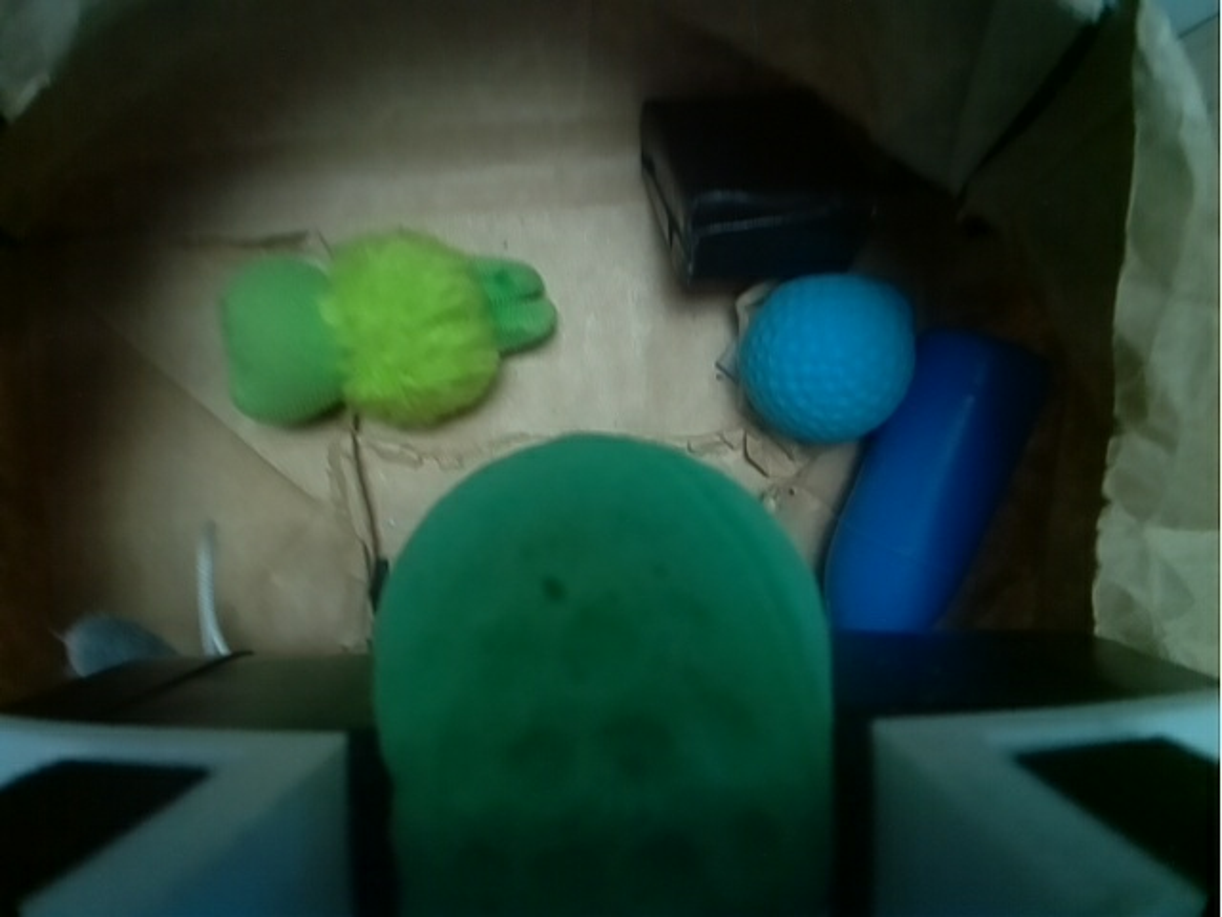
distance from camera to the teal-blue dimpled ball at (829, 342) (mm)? 144 mm
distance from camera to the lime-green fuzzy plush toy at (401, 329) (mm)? 136 mm
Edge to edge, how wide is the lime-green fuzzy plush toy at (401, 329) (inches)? 1.6 in
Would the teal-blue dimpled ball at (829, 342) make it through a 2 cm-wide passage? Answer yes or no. no
